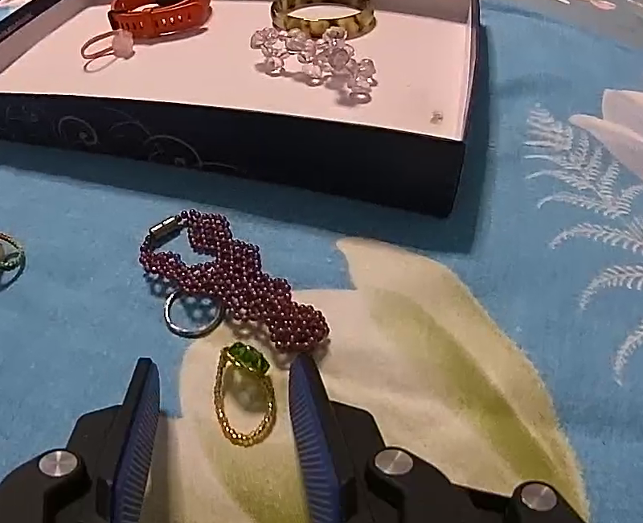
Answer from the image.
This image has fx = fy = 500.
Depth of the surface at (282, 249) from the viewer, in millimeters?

It's about 160 millimeters away.

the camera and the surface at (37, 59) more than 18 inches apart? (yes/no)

no

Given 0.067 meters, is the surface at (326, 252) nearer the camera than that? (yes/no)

no

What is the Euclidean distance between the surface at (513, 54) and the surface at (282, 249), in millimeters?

The distance is about 181 millimeters.

